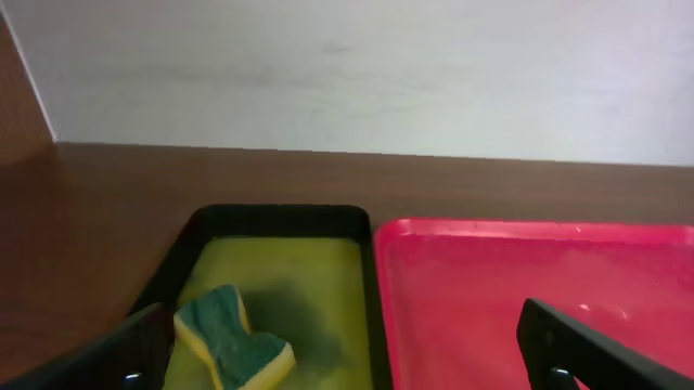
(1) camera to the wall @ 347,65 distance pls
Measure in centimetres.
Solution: I'd estimate 56.1 cm.
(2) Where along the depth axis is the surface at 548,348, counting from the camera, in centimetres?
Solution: The depth is 8.2 cm.
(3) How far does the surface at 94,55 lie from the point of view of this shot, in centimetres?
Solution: Roughly 56.9 cm.
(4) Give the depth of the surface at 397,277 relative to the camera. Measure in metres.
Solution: Its depth is about 0.350 m.
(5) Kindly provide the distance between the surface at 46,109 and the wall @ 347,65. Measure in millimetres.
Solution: Looks like 541 mm.
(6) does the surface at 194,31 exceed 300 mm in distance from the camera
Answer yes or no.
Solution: yes
